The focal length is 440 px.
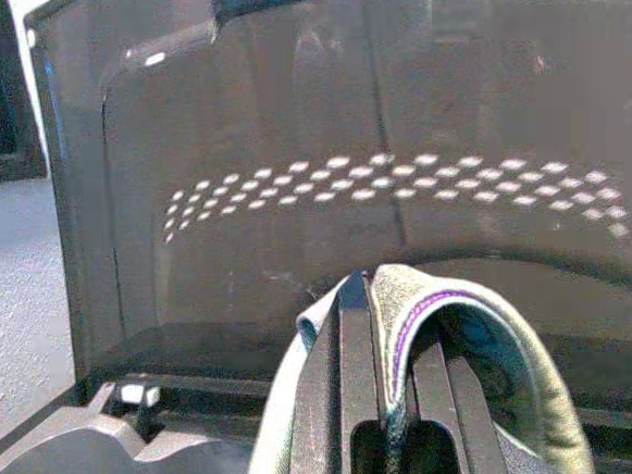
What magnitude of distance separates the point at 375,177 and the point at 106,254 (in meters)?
0.192

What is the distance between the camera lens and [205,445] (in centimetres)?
28.1

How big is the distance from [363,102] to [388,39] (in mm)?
35

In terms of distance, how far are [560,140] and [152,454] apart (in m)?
0.300

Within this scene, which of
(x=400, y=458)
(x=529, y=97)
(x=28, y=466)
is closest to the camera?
(x=400, y=458)

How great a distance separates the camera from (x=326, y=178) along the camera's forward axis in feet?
0.841

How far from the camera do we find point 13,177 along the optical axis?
0.451 meters

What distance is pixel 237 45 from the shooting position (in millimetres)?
254

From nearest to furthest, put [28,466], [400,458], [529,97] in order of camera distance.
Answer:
[400,458]
[529,97]
[28,466]

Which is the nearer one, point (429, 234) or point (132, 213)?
point (429, 234)

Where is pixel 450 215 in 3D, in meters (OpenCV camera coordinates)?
(0.075, -0.012, 0.242)

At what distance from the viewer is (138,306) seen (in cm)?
30.7

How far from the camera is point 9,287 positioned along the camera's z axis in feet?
1.474

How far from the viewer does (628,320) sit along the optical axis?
0.752 ft

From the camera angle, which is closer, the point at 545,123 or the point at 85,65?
the point at 545,123

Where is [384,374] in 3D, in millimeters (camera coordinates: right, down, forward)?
(11, 23, 73)

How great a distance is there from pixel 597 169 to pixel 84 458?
13.23 inches

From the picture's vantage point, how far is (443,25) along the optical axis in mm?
219

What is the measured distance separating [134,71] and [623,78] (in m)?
0.272

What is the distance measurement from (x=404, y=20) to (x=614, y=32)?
0.098 meters

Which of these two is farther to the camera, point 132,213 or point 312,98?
point 132,213

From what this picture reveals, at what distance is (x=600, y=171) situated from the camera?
21.5 centimetres

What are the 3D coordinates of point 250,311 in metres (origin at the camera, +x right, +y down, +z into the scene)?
(-0.042, 0.048, 0.290)
